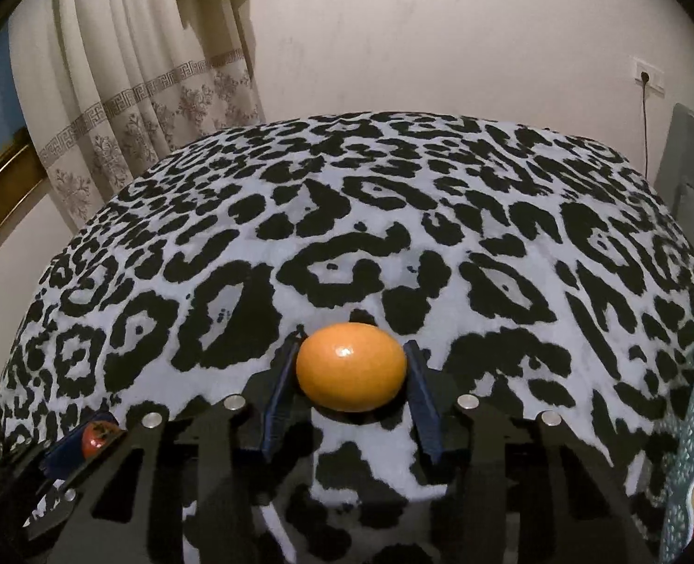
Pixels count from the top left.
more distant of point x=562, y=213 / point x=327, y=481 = point x=562, y=213
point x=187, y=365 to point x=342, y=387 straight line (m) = 0.099
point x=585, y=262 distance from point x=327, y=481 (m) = 0.191
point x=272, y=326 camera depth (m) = 0.146
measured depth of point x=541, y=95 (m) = 0.632
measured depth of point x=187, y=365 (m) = 0.139
